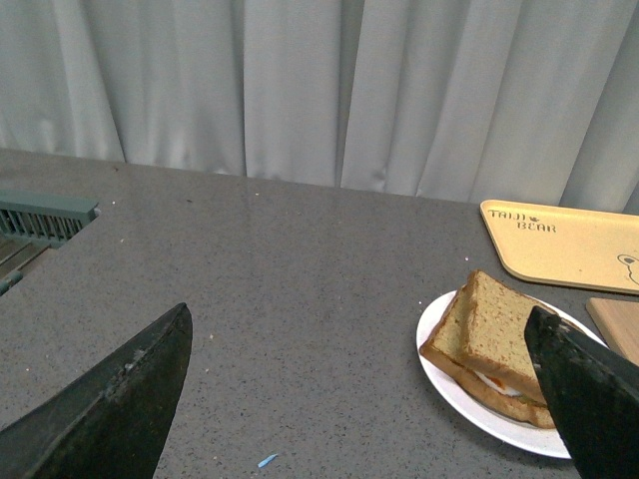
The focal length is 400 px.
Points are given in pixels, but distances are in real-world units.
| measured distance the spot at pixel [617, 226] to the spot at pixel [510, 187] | 0.19m |
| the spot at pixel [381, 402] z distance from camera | 0.37m |
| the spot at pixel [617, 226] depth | 0.69m |
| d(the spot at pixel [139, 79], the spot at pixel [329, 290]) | 0.53m |
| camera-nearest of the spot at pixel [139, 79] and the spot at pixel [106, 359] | the spot at pixel [106, 359] |
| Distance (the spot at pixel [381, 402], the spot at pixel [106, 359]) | 0.34m |
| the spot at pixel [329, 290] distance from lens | 0.51m |
